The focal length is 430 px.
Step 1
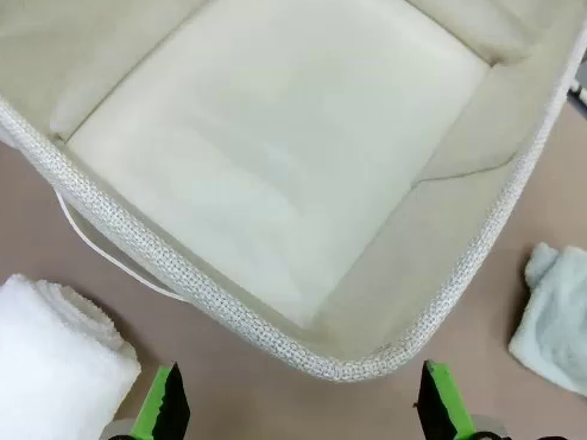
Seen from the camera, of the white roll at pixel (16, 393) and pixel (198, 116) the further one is pixel (198, 116).
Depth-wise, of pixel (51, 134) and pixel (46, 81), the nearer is pixel (46, 81).
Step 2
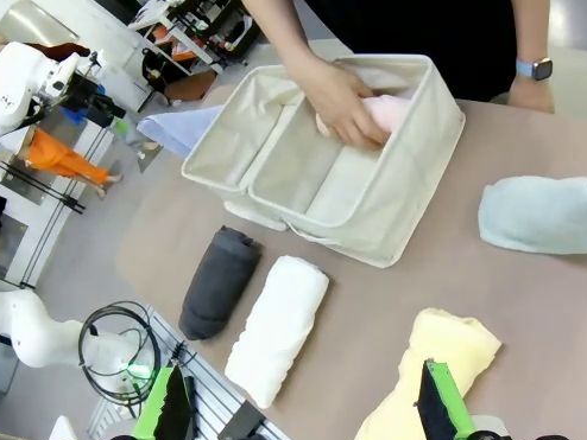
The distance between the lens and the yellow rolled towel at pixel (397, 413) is 17.2 inches.
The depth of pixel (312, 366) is 24.1 inches.
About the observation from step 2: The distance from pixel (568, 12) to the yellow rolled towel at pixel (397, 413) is 82.7 inches.
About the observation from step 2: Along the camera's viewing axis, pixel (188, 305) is 28.8 inches out.
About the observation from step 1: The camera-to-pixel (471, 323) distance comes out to 10.3 inches.
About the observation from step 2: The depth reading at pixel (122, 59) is 152.9 inches.
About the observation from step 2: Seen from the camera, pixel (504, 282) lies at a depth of 19.4 inches.
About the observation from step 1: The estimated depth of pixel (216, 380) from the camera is 9.3 inches.
